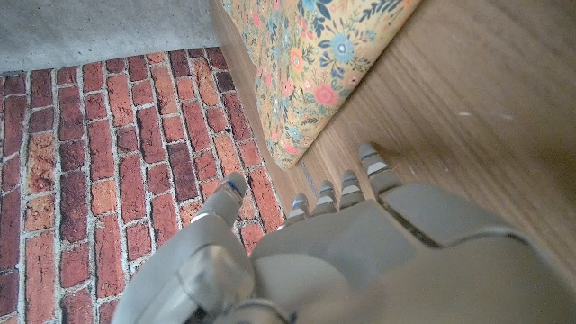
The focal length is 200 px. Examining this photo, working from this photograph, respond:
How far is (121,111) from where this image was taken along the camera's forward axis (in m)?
0.640

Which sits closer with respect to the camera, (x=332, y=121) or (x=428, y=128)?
(x=428, y=128)

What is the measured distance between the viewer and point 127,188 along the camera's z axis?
0.557m

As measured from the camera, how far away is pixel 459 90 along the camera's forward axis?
0.116m

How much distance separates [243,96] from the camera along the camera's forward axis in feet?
2.203

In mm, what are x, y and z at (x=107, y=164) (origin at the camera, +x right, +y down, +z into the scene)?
(-505, -7, 575)

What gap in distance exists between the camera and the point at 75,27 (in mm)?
653

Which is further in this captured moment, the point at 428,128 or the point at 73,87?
the point at 73,87

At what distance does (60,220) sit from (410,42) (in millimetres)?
778

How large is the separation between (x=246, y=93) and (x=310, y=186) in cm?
39.4

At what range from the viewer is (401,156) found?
16.5cm

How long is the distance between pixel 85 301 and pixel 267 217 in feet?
1.477

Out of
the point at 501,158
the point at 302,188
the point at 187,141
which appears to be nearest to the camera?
the point at 501,158

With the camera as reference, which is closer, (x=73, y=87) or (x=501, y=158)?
(x=501, y=158)

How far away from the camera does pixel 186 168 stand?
604 mm

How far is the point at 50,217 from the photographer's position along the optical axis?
0.510 metres

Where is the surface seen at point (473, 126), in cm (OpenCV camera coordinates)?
(10.9, -2.1, 11.5)

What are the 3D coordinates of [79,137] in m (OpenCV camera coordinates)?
(-0.603, -0.081, 0.593)

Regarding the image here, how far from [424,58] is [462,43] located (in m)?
0.020

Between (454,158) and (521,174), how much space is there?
30 mm

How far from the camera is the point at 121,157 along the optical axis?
23.12 inches

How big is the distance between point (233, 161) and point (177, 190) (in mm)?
175

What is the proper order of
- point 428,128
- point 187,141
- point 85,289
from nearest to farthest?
point 428,128 → point 85,289 → point 187,141
